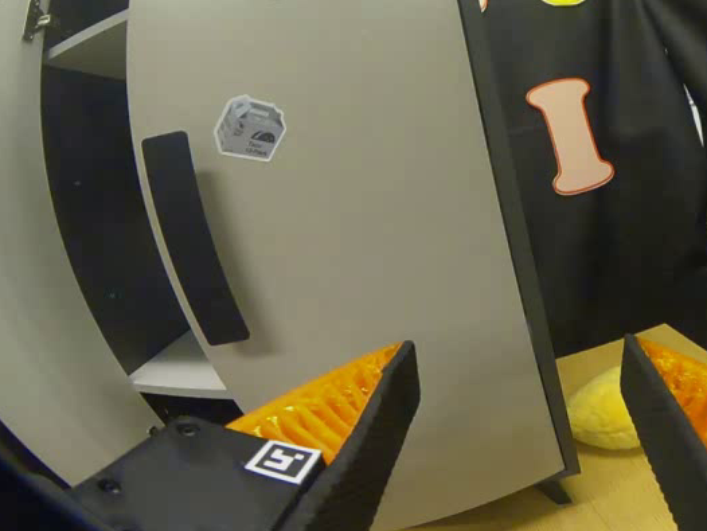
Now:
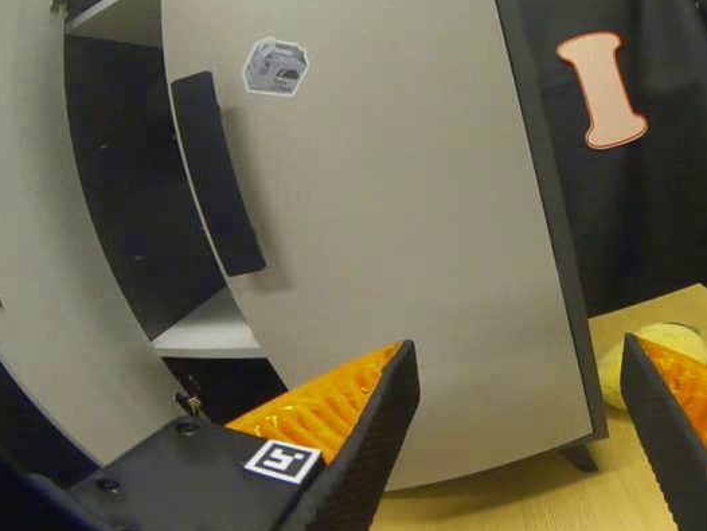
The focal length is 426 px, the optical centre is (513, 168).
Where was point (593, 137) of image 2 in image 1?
[560, 183]
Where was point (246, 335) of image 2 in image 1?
[213, 376]
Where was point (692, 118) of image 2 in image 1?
[658, 164]
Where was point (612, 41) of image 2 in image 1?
[580, 86]
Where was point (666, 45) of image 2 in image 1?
[634, 90]
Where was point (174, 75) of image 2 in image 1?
[142, 132]
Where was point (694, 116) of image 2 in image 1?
[660, 161]
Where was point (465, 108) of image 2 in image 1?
[437, 170]
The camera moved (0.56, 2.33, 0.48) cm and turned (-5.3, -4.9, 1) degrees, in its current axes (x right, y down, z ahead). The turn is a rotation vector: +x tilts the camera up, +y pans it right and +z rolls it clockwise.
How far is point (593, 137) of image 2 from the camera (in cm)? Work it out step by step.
In image 1: (560, 183)
Lens distortion: small
With the camera's turn undone = (560, 183) rotated by (5.3, 4.9, -1) degrees = (597, 142)
Disparity in y = 142 - 137 = 5 px, too small to triangulate
Depth: about 98.2 cm
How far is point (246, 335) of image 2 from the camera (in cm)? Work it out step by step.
In image 1: (213, 376)
Lens distortion: too large to triangulate
Depth: about 33.8 cm
